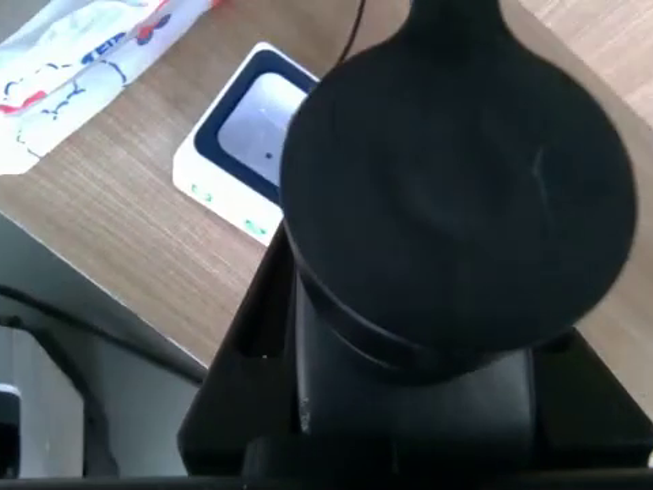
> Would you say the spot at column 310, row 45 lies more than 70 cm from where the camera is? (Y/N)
N
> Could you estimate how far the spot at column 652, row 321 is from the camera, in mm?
approximately 404 mm
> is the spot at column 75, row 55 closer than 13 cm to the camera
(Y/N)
N
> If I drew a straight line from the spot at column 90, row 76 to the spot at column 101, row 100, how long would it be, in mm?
approximately 17 mm
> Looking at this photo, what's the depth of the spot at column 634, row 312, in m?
approximately 0.400 m
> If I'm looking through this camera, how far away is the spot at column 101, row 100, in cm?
approximately 32.2 cm
